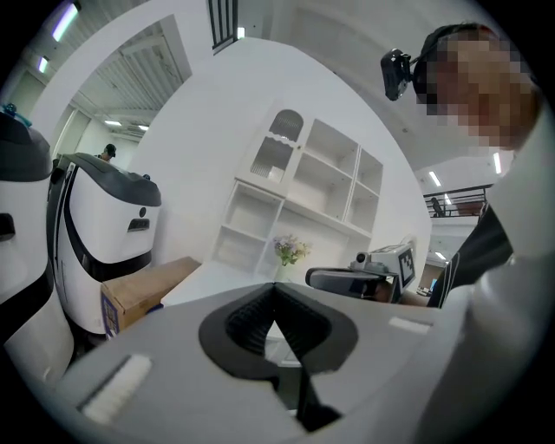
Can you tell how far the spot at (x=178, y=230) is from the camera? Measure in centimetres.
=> 85.1 centimetres.
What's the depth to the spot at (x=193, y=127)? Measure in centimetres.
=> 87.2 centimetres.
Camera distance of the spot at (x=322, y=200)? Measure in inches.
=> 40.0 inches.
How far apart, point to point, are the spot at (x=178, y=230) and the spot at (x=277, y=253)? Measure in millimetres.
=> 750 millimetres.
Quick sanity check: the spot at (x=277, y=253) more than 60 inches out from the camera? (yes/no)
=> No.
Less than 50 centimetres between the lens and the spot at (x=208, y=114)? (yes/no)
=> No.
